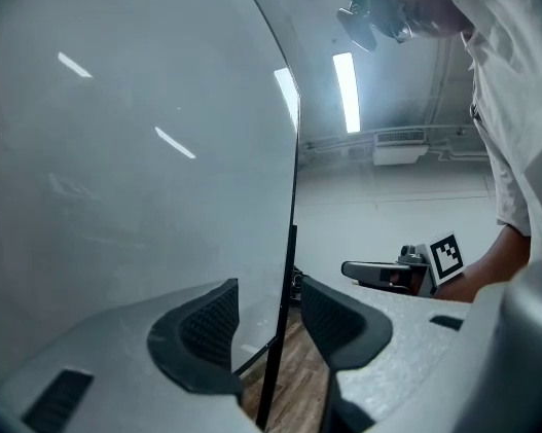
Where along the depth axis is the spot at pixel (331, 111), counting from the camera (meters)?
2.28 meters

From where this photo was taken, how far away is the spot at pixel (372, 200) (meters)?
2.93 meters

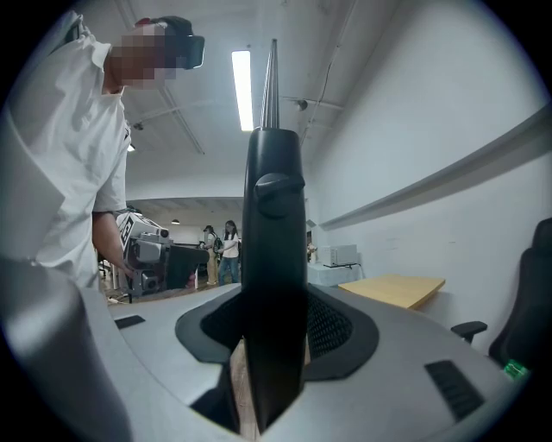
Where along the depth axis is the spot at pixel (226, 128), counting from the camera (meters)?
2.37 meters

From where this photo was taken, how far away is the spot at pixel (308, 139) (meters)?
2.51 meters

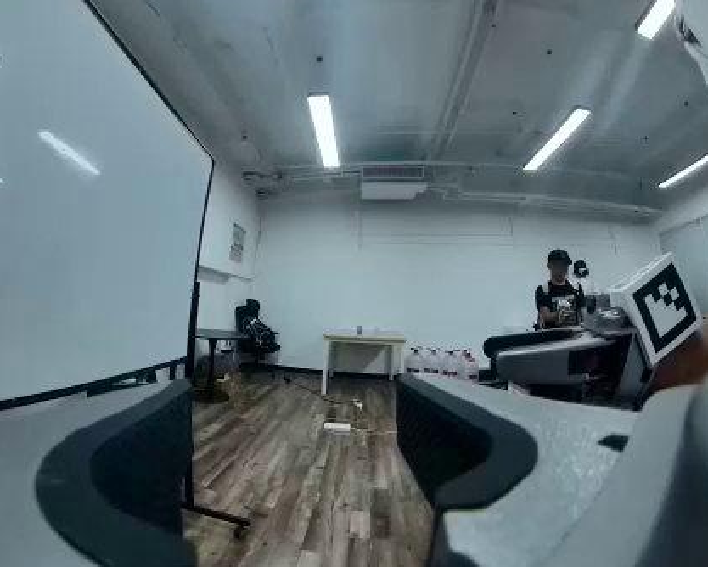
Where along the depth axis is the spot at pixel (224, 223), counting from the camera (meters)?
3.25 meters

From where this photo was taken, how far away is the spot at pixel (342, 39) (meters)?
1.86 meters

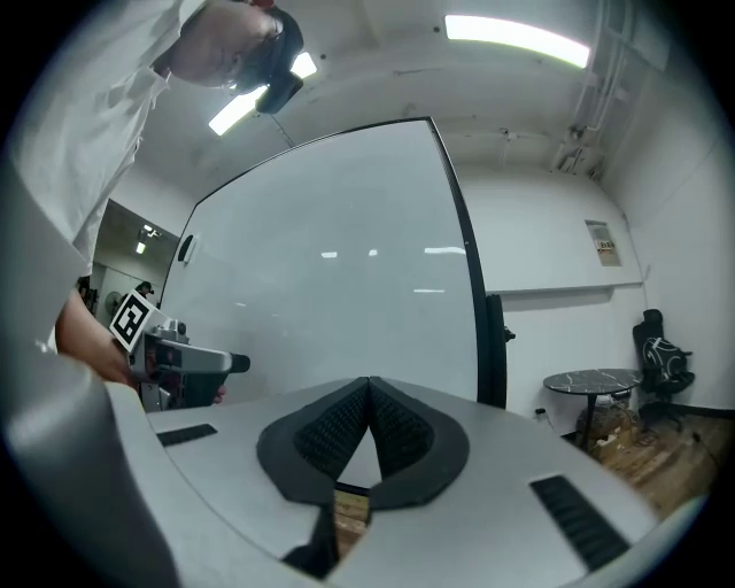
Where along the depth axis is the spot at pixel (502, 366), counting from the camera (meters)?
0.20 meters

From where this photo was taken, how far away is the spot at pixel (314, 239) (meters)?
0.38 meters

